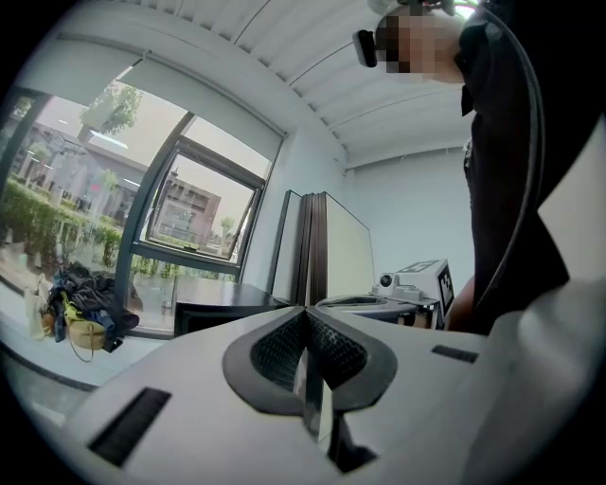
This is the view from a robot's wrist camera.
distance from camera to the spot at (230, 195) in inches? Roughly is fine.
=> 46 inches
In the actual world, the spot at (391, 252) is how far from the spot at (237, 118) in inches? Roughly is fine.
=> 81 inches
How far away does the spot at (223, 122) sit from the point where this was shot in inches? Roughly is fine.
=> 40 inches
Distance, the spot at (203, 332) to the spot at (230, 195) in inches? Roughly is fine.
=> 53 inches
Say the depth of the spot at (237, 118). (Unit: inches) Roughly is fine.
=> 43 inches
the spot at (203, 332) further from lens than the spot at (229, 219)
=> No
